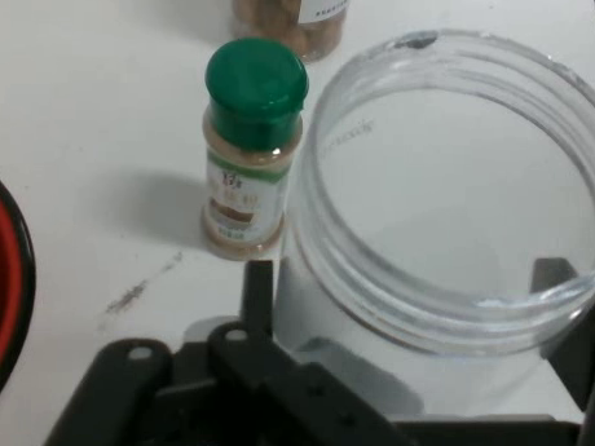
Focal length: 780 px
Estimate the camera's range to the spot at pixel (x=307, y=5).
~0.379 metres.
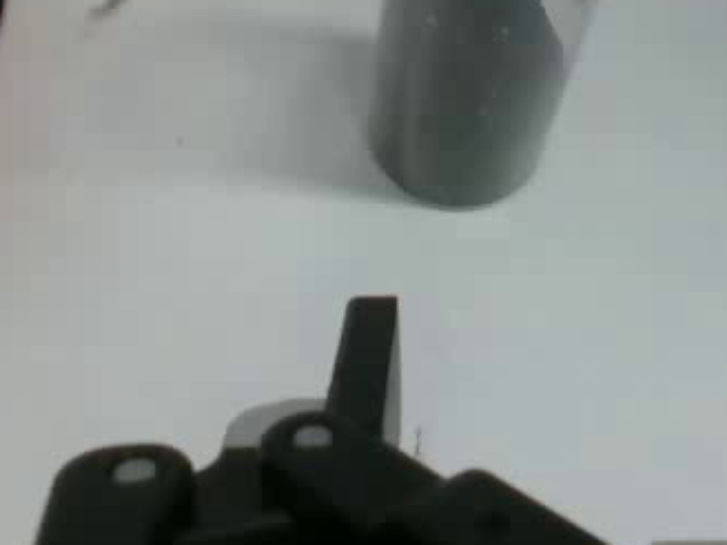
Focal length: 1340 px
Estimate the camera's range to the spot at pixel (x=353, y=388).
~0.159 metres.
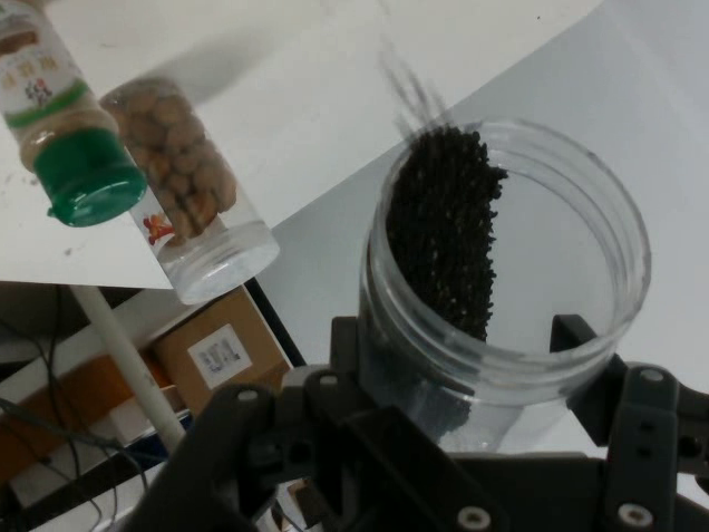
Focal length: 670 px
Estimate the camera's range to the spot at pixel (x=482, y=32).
~0.622 metres.
